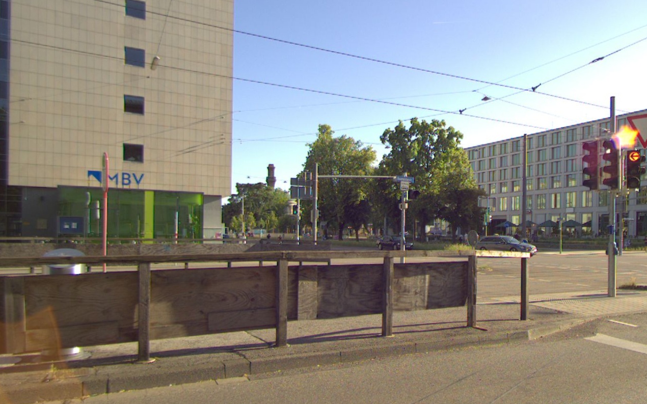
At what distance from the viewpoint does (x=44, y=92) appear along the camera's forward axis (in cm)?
3597

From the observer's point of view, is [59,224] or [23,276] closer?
[23,276]

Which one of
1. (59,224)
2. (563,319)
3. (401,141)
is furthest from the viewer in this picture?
(401,141)

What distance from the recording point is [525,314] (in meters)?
8.04

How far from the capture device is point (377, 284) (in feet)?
21.0

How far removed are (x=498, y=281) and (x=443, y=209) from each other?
153ft

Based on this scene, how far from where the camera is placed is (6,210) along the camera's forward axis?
154ft

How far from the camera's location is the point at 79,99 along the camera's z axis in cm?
3676

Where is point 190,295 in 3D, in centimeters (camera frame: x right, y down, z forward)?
(-139, 96, 549)

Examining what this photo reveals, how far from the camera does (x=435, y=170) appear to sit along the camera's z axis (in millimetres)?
59901

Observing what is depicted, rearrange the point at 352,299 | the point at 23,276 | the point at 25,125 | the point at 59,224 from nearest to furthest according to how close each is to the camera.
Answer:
the point at 23,276 < the point at 352,299 < the point at 59,224 < the point at 25,125

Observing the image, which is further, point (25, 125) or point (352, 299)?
point (25, 125)

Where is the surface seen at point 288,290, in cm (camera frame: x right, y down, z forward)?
(-39, 100, 591)

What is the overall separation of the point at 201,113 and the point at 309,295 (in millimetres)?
35872

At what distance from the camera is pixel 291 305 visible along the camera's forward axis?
5.91 meters

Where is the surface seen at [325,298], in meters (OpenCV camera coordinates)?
(0.03, 1.13, 6.10)

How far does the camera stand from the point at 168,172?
1527 inches

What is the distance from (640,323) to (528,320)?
2.04 metres

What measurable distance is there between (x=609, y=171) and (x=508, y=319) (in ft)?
17.3

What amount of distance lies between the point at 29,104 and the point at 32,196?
579 centimetres

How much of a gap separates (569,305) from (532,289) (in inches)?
118

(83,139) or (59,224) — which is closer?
(59,224)

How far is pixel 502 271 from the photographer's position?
17188mm
